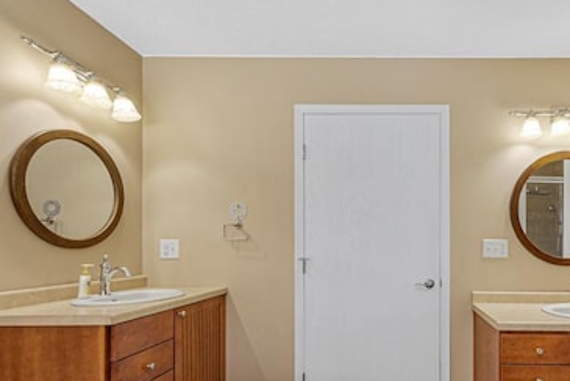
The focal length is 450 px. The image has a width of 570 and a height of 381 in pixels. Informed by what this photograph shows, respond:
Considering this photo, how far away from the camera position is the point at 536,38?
248 centimetres

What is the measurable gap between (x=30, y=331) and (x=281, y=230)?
1452 millimetres

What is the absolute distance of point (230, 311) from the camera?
284 centimetres

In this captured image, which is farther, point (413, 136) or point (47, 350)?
point (413, 136)

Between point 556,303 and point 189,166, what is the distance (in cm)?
245

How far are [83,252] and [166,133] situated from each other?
0.94 meters

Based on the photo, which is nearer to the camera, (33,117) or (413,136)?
(33,117)

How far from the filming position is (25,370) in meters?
1.75

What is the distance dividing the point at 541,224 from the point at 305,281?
1.53 m

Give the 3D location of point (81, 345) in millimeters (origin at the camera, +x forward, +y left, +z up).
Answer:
(1735, 745, -590)

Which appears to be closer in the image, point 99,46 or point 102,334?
point 102,334

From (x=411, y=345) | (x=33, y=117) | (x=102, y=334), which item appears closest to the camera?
(x=102, y=334)

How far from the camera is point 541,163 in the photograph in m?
2.60

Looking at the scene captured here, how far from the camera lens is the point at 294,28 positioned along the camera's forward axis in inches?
103

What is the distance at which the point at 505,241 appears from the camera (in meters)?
2.60

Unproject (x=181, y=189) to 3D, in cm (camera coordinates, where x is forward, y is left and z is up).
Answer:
(299, 63, -1)

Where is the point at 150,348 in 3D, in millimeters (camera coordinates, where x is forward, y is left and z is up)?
(1976, 573, -699)

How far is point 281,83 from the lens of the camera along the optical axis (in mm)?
2968

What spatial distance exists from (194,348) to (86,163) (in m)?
1.12

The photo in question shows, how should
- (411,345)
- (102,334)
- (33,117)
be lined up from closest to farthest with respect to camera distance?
(102,334), (33,117), (411,345)

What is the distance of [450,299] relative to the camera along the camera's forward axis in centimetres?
260

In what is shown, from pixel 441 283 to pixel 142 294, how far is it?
5.69 feet

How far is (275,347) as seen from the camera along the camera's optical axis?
276 centimetres
